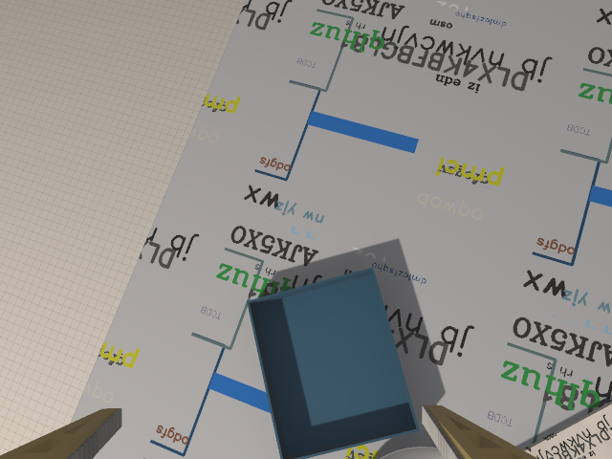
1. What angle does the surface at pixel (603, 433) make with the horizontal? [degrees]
0
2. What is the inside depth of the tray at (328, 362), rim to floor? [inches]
0.9
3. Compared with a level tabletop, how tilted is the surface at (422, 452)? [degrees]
38
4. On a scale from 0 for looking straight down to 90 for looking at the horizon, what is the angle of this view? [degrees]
16
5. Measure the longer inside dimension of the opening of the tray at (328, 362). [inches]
5.6
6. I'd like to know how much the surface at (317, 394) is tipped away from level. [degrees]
0
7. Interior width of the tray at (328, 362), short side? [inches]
4.6
